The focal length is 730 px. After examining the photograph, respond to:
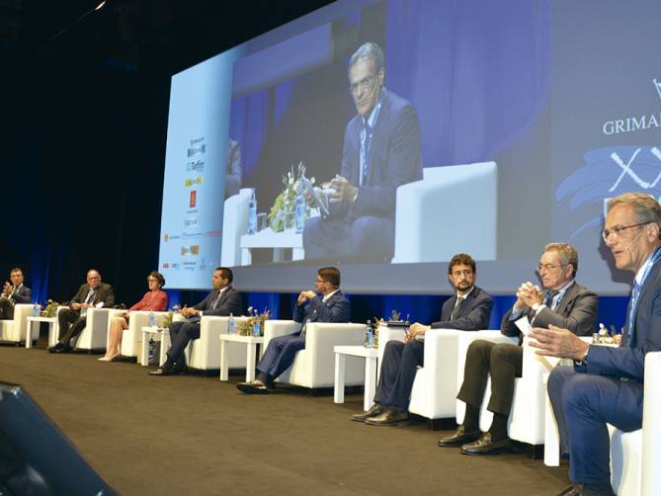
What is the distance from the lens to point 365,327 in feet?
18.2

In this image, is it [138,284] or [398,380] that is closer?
[398,380]

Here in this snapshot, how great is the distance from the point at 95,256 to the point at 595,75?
8.51m

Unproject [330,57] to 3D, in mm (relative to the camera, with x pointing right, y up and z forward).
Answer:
(0, 1694, 6469)

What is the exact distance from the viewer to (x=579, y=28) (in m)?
4.42

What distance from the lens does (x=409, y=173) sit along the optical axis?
5529 millimetres

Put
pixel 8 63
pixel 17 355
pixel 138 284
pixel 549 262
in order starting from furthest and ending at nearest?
pixel 8 63 > pixel 138 284 > pixel 17 355 > pixel 549 262

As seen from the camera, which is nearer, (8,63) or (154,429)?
(154,429)

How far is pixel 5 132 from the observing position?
11.8 metres

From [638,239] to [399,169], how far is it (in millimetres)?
3362

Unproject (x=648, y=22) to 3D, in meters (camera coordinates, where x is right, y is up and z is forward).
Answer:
(1.78, 1.26, 4.06)

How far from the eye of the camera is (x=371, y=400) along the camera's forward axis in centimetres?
457

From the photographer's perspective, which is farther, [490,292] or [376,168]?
[376,168]

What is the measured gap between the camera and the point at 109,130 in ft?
37.2

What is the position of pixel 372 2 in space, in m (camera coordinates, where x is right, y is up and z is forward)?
(0.35, 2.04, 6.03)

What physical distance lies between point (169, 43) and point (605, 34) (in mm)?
6793

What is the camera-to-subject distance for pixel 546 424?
3178 millimetres

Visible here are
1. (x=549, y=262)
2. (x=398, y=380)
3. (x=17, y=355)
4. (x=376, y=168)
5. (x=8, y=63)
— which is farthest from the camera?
(x=8, y=63)

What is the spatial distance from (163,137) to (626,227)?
8.06m

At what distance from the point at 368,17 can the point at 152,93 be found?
4735 mm

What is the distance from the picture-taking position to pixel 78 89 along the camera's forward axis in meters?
11.4

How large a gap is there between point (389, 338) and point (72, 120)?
860 centimetres

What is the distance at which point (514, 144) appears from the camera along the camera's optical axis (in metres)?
4.76
